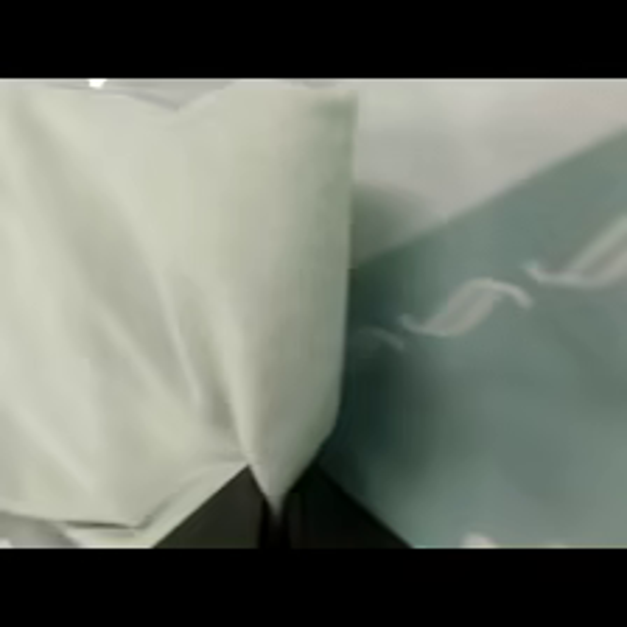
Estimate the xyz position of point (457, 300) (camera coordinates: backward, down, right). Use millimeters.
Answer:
(-159, -12, 46)

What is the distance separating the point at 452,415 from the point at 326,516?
47 mm

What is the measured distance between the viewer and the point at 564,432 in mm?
149

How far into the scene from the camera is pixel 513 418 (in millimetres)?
157

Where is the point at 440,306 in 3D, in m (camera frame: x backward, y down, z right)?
(-0.163, -0.011, 0.043)

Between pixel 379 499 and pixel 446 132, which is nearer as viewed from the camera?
pixel 446 132

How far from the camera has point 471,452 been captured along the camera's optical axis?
0.554 feet

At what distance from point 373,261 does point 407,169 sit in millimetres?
28

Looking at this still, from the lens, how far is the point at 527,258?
5.65 inches

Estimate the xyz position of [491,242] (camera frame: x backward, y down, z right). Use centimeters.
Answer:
(-14.8, -2.5, 5.0)

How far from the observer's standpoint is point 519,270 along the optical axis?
145 millimetres

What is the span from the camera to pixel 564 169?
0.132 meters

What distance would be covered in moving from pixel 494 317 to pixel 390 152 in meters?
0.048

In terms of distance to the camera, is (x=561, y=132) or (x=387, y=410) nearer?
(x=561, y=132)

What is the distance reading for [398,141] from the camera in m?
0.153

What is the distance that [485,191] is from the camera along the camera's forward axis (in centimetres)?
14.5

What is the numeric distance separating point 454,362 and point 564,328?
3.0 centimetres

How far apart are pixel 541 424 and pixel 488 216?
0.165 feet

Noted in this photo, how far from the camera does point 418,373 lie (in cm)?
17.4
